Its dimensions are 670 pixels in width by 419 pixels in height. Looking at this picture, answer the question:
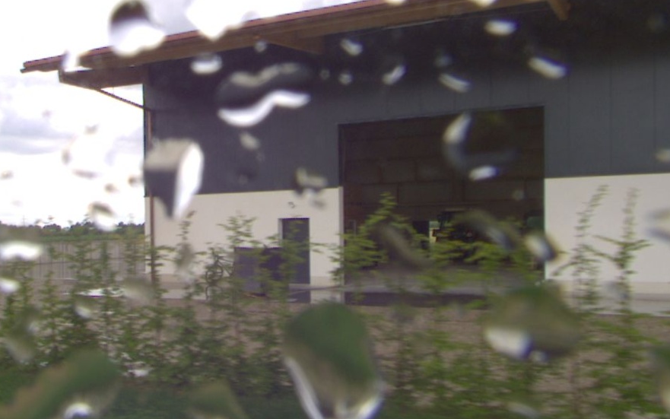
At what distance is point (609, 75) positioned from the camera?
72.5ft

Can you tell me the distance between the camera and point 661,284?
21594 millimetres

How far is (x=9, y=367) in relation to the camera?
8747mm

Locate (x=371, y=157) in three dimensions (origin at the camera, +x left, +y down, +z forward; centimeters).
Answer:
(-201, -304, 4714)

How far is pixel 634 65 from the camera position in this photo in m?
21.9

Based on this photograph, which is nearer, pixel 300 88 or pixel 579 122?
pixel 579 122

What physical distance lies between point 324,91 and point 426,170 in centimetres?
2206

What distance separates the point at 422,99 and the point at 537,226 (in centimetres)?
1387

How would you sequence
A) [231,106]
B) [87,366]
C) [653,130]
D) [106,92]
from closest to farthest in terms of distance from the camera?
[87,366] → [653,130] → [106,92] → [231,106]

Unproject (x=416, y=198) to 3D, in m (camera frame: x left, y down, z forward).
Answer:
(-4.57, -0.62, 46.22)

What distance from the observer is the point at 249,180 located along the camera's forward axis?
2559 cm

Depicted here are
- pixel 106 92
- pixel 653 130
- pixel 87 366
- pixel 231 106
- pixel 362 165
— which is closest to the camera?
pixel 87 366

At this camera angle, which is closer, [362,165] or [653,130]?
[653,130]

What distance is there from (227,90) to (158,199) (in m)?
4.59

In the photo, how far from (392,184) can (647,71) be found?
25.4 m

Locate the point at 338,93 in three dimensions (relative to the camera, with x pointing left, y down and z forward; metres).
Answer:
(-0.03, -3.55, 24.55)

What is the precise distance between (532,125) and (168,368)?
38.8 meters

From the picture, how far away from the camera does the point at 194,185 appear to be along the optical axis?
26.3 m

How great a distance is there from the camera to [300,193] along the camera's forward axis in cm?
2498

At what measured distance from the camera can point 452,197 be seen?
45.5 meters

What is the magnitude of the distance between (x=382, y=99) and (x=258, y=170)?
183 inches

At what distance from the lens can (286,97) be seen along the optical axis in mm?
25171

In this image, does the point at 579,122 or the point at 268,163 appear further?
the point at 268,163
